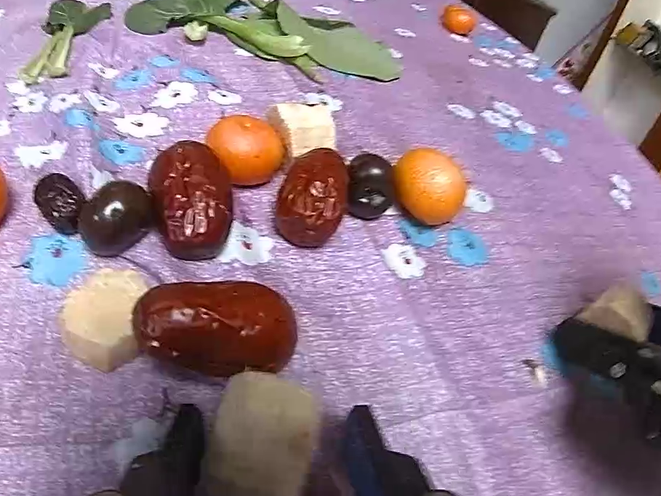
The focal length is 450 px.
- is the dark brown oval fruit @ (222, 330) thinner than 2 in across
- Yes.
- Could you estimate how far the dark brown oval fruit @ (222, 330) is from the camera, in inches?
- 4.6 in.
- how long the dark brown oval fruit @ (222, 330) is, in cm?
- 4.5 cm.
